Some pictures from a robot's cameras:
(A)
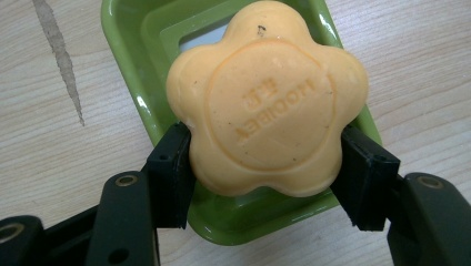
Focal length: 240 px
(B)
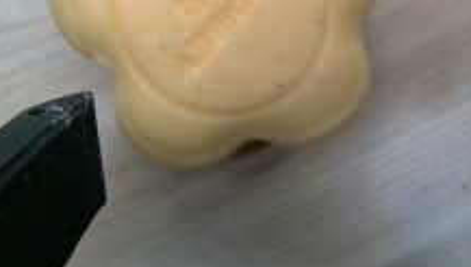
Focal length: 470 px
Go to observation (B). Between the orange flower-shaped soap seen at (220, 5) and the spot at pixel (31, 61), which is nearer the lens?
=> The orange flower-shaped soap seen at (220, 5).
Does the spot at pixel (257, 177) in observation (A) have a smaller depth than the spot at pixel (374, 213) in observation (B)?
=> Yes.
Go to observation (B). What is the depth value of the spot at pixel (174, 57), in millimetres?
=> About 85 mm.
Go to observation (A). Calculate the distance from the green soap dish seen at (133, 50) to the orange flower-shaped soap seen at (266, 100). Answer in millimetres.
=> About 70 mm.
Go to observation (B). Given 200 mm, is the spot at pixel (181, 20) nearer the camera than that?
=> Yes.
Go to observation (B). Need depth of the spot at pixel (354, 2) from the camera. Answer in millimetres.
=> About 82 mm.
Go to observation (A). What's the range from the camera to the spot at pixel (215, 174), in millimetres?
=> About 70 mm.
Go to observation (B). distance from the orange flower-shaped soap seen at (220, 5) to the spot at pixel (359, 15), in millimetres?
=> About 26 mm.
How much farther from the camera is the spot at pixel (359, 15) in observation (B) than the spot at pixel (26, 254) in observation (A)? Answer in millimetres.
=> 34 mm.
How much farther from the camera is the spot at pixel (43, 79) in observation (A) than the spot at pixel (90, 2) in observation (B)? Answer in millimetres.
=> 57 mm.
